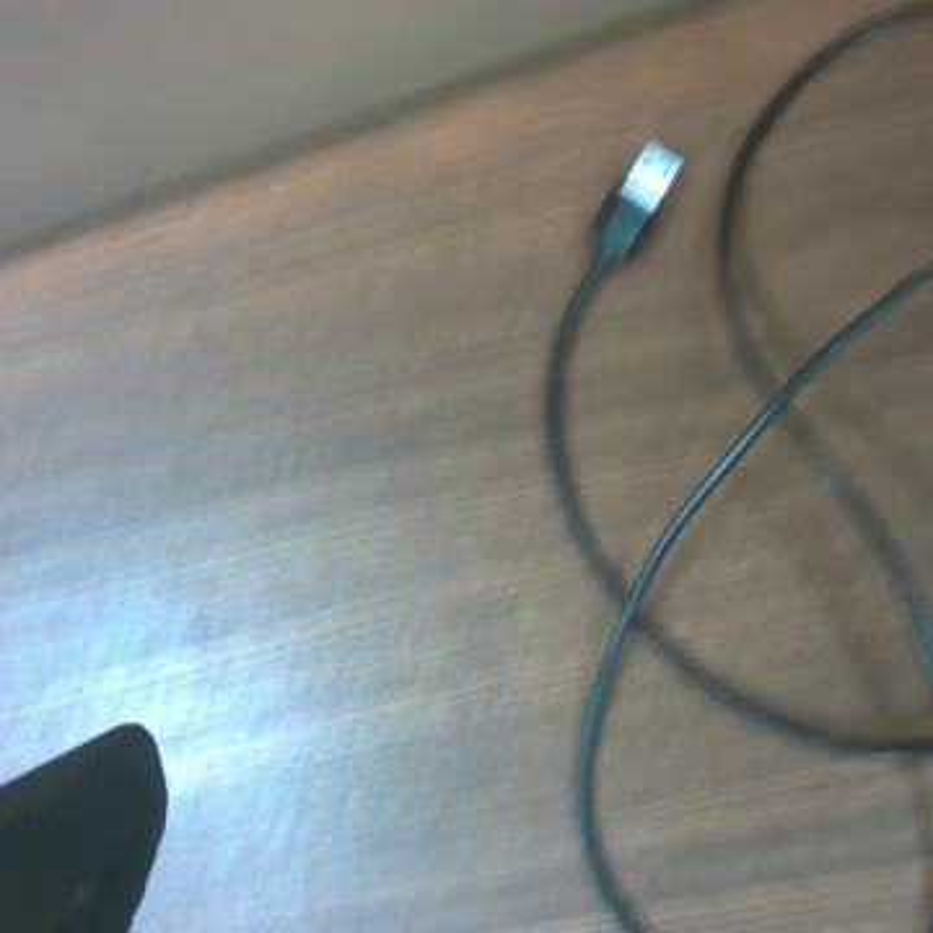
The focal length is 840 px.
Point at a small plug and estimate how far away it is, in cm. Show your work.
Pixel: (628, 211)
Opposite edges: (602, 260), (666, 147)
Apparent size = √((666 − 602)² + (260 − 147)²) = 130 px
Real size ≈ 3.9 cm
Depth = focal length × real size / apparent size = 840 × 3.9 / 130 = 25.2 cm
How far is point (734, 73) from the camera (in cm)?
25.1
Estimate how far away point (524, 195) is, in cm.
25.6
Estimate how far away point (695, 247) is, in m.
0.245
